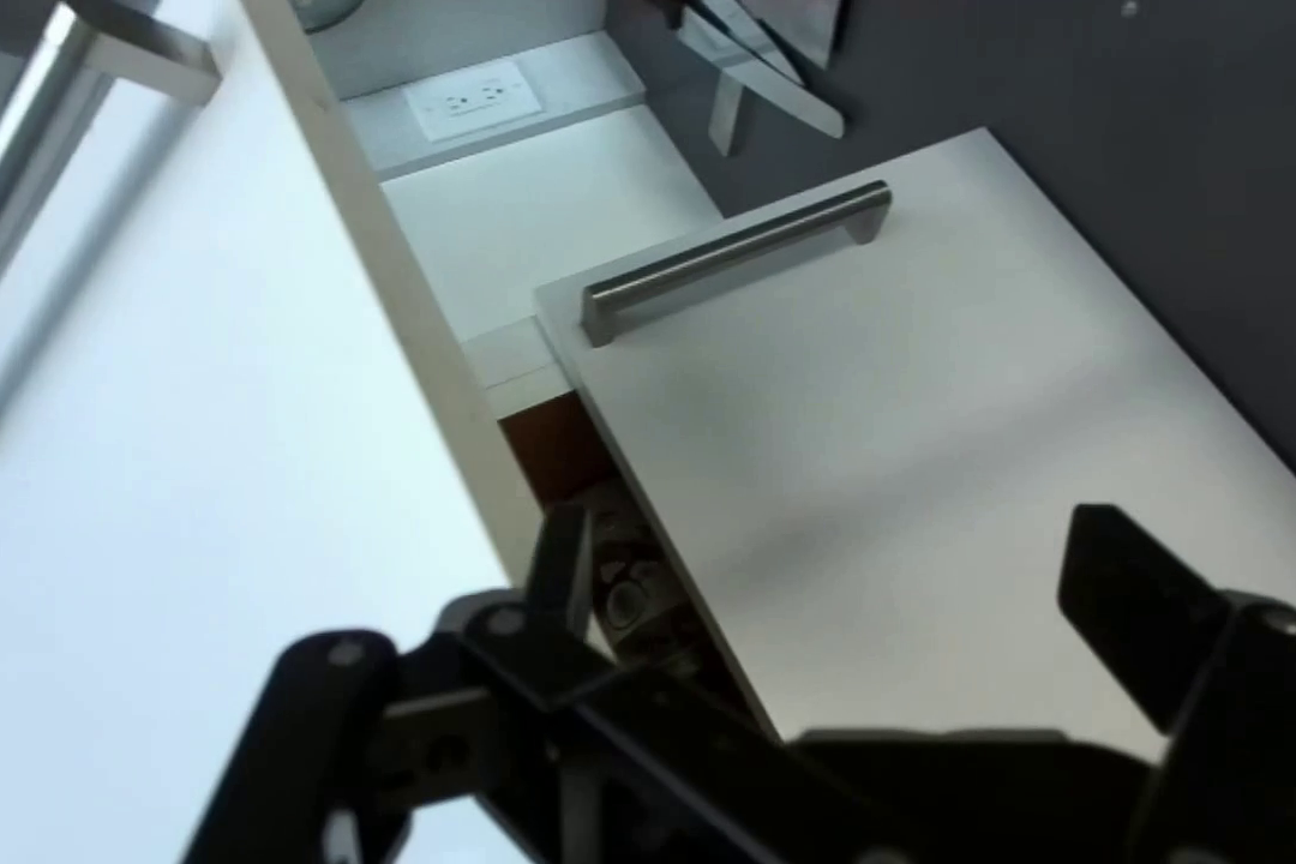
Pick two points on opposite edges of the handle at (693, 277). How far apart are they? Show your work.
Real size ~ 17.7 cm
Edges: (581, 321), (891, 200)
Size in pixels = sqrt((891 - 581)**2 + (321 - 200)**2) = 333 px
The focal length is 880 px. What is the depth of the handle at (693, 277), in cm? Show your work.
Depth = focal length * real size / size in pixels = 880 * 17.7 / 333 = 46.8 cm
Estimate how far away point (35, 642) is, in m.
0.302
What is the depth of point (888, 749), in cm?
9.3
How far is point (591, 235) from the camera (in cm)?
88.3
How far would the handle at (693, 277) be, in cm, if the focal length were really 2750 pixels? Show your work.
Depth = focal length * real size / size in pixels = 2750 * 17.7 / 333 = 146.2 cm
